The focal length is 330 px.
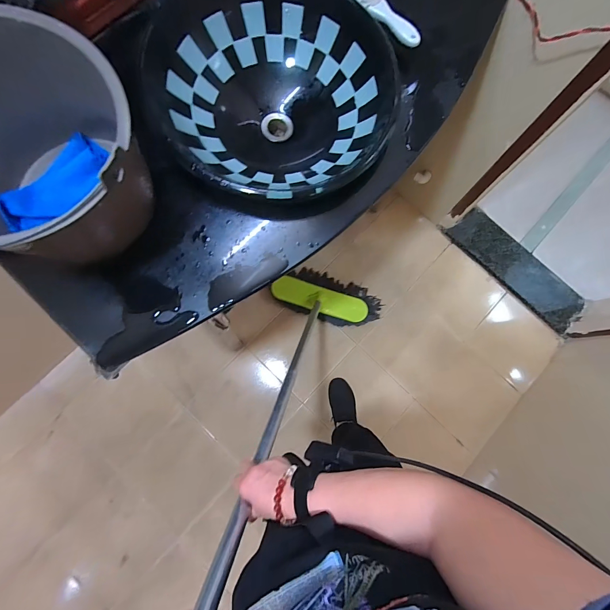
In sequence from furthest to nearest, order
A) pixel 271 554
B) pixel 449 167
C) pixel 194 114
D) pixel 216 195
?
pixel 449 167 > pixel 194 114 > pixel 216 195 > pixel 271 554

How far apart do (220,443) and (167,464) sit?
0.596 ft

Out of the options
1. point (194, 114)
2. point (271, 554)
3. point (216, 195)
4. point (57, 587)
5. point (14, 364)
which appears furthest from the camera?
point (14, 364)

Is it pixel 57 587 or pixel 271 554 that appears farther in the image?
pixel 57 587

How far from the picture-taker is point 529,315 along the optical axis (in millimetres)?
1213

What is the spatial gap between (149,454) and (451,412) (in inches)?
44.86

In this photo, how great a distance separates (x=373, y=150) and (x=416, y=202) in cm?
80.6

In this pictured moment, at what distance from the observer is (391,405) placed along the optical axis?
45.51 inches

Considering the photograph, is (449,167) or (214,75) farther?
(449,167)

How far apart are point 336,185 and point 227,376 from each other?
942 millimetres

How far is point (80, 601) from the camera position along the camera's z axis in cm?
114.0

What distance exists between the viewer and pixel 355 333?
1399 millimetres

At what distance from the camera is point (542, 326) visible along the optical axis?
1198 millimetres

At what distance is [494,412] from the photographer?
1230 millimetres

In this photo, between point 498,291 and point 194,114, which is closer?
point 194,114

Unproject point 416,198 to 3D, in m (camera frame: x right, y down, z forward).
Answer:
(0.435, -0.409, 1.227)

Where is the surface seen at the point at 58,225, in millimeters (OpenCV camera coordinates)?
(-246, -80, 348)

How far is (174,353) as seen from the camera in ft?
4.04

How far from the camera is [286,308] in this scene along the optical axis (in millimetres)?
1262

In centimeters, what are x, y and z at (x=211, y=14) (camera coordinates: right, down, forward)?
(-15.6, -49.6, 56.5)

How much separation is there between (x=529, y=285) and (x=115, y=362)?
4.506 ft

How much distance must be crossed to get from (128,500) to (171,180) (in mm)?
1133

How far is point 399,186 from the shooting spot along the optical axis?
1204mm
